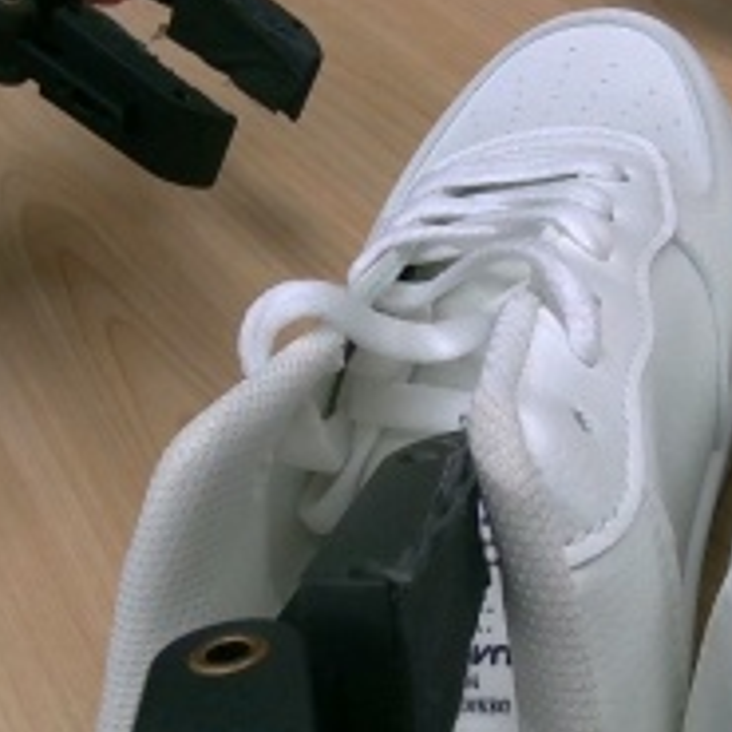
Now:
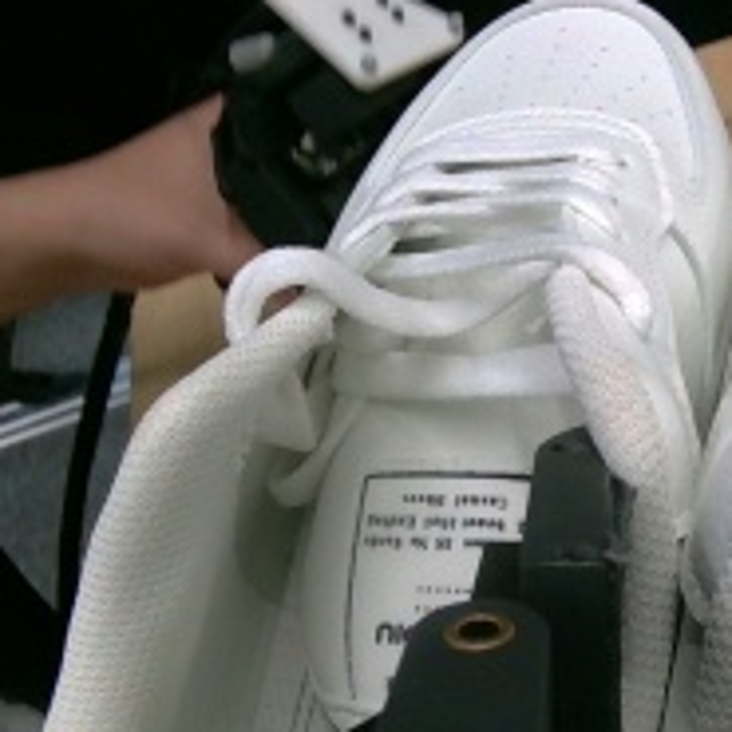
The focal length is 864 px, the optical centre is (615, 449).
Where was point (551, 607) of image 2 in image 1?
on the gripper
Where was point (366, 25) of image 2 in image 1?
out of view
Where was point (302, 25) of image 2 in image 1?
out of view
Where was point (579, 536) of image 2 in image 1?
on the gripper
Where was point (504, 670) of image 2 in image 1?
on the gripper
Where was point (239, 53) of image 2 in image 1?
out of view
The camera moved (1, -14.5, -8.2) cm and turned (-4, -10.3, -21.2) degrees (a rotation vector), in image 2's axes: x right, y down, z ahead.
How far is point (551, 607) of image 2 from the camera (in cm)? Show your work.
Same point in image 1: it moves with the camera, so can't triangulate
Depth by eye ~ 8.0 cm
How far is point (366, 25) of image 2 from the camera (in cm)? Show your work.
Same point in image 1: out of view, so can't triangulate
Depth by eye ~ 29.2 cm
